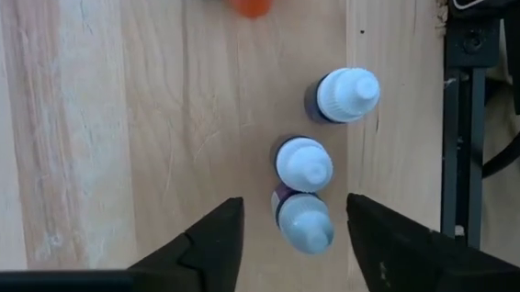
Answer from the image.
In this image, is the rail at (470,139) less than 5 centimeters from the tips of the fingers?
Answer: no
